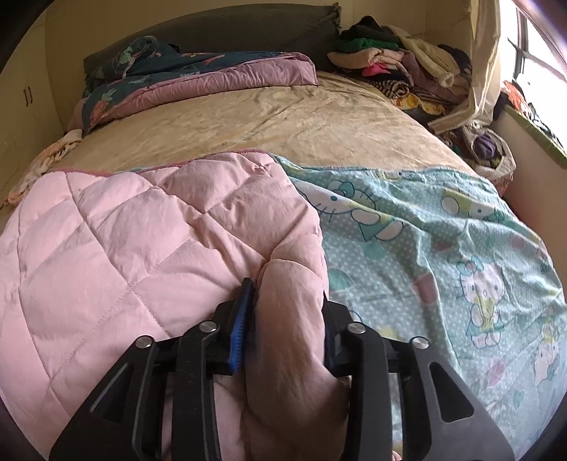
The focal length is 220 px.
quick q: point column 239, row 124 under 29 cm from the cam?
No

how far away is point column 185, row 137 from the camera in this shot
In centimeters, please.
41

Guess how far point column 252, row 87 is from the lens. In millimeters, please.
728

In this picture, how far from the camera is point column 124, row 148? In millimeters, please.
416

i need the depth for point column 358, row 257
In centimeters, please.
19

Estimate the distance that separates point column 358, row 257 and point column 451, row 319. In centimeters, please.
11

